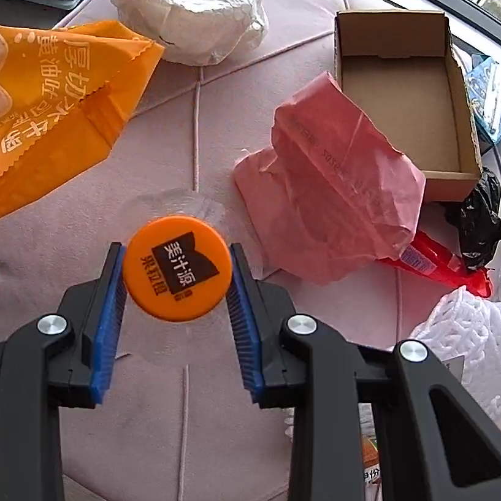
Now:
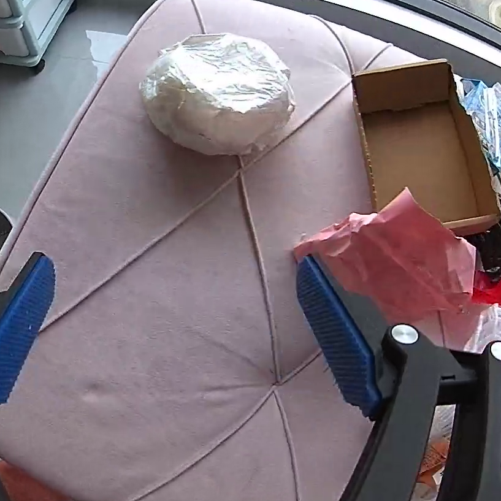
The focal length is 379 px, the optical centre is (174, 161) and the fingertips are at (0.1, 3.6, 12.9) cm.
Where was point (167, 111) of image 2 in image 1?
[127, 7]
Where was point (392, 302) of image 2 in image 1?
[324, 238]
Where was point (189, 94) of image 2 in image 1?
out of view
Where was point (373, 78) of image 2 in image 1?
[358, 18]
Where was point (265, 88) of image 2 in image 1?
out of view
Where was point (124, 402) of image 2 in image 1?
[24, 288]
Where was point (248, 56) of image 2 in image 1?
out of view
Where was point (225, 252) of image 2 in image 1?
[162, 158]
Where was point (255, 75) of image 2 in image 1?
out of view
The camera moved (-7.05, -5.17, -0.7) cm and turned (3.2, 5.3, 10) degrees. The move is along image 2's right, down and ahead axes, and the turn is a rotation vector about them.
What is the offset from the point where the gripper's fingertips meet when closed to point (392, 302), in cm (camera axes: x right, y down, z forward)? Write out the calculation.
In image 1: (324, 238)
Lens distortion: too large to triangulate
Depth by eye: about 19.0 cm
Right of the camera: about 13.2 cm
Down from the camera: about 8.5 cm
Offset = (right, down, depth) - fingertips = (13.2, 8.5, 19.0) - (0.1, 3.6, 12.9) = (13.1, 4.9, 6.1) cm
If I closed now, would that point be between the fingertips? no
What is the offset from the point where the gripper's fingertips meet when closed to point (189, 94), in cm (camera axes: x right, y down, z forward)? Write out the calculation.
In image 1: out of view, so can't triangulate
Depth by eye: about 25.4 cm
Right of the camera = (x - centre x) * depth / focal length = (189 - 174) * 25.4 / 379 = 1.0 cm
Down from the camera = (y - centre y) * depth / focal length = (94 - 161) * 25.4 / 379 = -4.5 cm
Offset = (right, down, depth) - fingertips = (1.0, -4.5, 25.4) - (0.1, 3.6, 12.9) = (0.9, -8.1, 12.5) cm
If I closed now, would that point be between the fingertips? no
